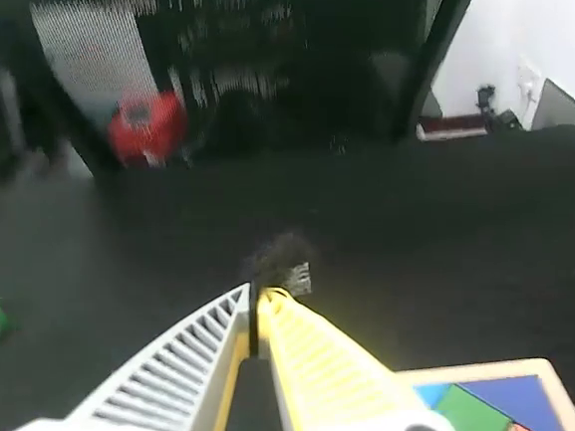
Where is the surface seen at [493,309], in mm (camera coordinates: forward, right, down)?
(329, 147, 67)

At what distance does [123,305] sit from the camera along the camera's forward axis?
37.9 cm

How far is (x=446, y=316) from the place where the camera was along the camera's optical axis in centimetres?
33.0

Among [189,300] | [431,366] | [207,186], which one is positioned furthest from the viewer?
[207,186]

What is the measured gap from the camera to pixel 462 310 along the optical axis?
1.089 feet

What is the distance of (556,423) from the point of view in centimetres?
26.2

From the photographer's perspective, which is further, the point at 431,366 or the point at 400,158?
the point at 400,158

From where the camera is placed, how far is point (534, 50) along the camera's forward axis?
4.088 feet

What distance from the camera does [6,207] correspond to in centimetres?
51.9

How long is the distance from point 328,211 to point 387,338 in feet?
0.49

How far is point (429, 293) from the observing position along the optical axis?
348 mm

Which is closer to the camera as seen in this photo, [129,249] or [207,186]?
[129,249]

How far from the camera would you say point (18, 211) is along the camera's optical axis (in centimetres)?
51.0

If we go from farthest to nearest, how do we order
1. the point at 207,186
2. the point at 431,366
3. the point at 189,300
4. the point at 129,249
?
1. the point at 207,186
2. the point at 129,249
3. the point at 189,300
4. the point at 431,366

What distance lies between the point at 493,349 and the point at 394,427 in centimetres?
26.6

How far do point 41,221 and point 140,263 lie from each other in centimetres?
15.5

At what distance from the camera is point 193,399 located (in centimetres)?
8.3

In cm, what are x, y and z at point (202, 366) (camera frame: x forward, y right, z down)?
(9.2, -1.7, 3.1)

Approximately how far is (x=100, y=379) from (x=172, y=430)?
28.6 centimetres

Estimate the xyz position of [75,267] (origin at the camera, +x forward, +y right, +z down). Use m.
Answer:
(0.424, -0.200, 0.049)

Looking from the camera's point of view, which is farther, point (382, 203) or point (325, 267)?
point (382, 203)

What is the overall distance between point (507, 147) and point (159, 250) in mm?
367

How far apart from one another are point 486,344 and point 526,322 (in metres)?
0.04
